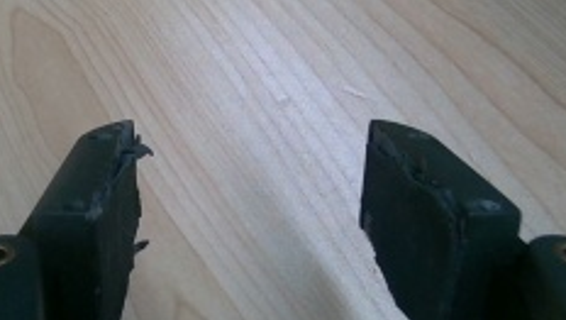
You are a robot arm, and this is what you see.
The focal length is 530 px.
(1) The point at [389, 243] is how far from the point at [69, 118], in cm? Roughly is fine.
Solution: Around 12 cm.
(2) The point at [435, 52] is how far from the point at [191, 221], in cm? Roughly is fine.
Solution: Around 9 cm.
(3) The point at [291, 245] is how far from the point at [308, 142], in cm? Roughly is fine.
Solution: Around 3 cm.
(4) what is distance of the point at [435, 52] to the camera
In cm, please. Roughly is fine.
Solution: Around 18 cm.
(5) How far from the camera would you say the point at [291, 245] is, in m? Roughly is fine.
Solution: Around 0.16 m.
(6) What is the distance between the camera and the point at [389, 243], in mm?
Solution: Around 95 mm.
